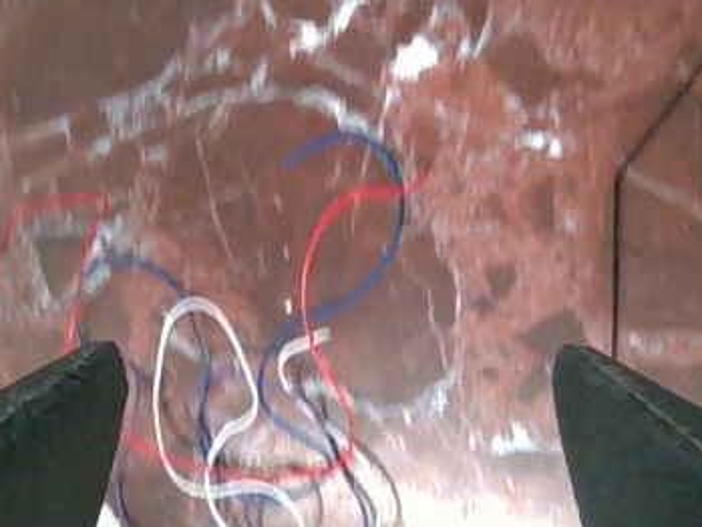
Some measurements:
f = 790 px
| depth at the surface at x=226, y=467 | 38.3 centimetres. |
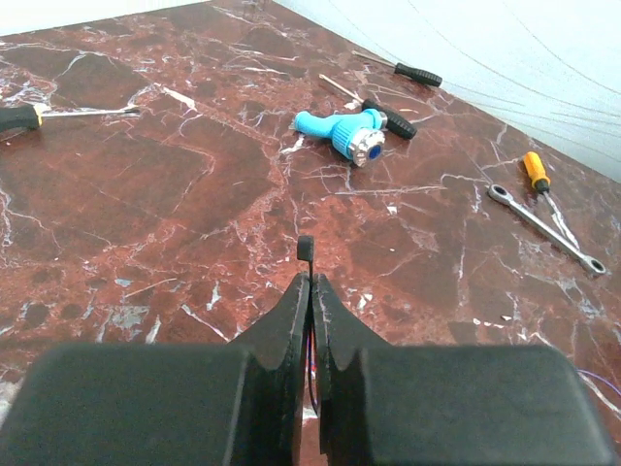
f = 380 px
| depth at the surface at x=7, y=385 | 17.0 centimetres. |
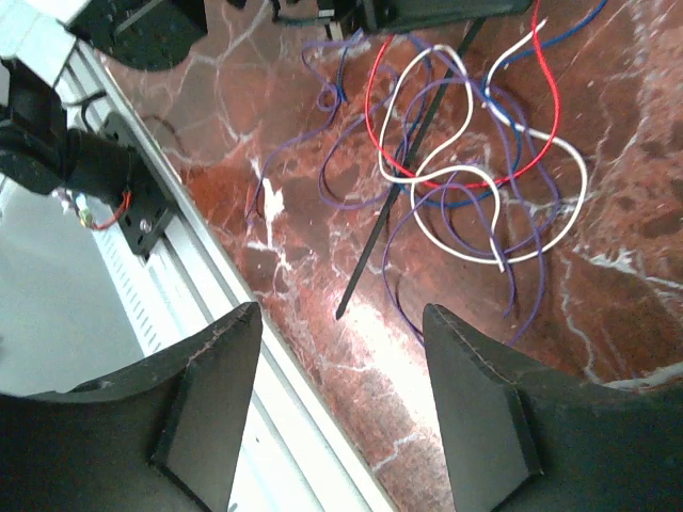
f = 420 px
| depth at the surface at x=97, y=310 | 44.1 centimetres. |
